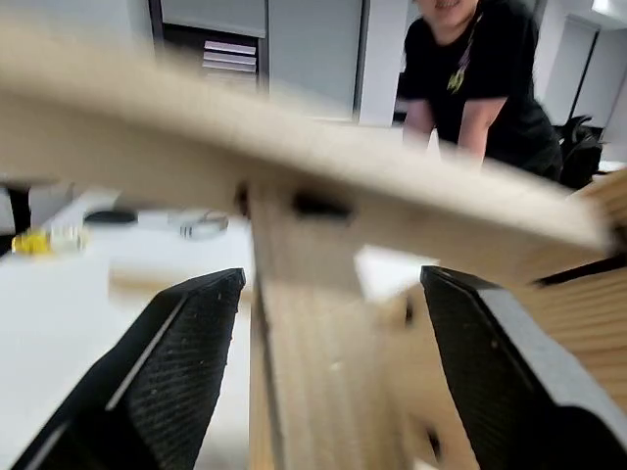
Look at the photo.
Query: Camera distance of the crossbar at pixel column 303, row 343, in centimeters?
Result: I'd estimate 8.4 cm.
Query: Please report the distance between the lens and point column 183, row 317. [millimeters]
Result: About 65 mm.
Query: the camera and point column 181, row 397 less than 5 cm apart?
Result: No.
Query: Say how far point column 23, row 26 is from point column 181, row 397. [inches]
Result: My estimate is 4.0 in.
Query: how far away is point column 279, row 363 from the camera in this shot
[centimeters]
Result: I'd say 8.0 cm.
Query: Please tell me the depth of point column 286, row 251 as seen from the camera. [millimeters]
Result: The camera is 92 mm from point column 286, row 251.
